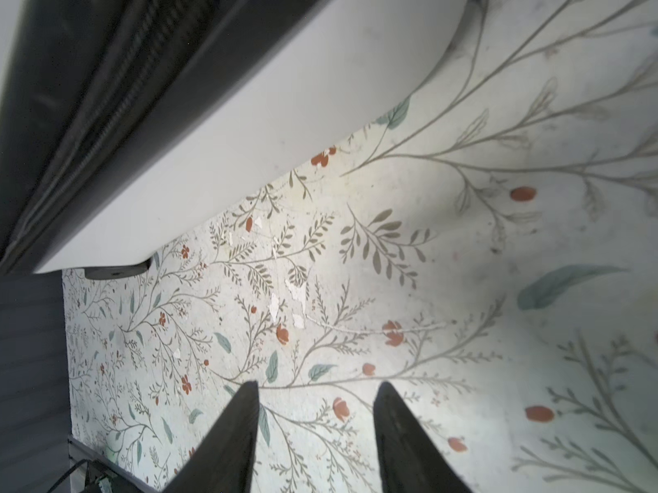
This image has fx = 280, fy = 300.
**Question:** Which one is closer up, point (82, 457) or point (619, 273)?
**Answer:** Point (619, 273).

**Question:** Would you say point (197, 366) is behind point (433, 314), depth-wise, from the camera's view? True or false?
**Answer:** True.

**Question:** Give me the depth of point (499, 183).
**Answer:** 11.5 centimetres.

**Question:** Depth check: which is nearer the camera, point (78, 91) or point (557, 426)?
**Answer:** Point (78, 91).

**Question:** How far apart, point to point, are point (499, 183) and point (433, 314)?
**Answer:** 6.0 centimetres.

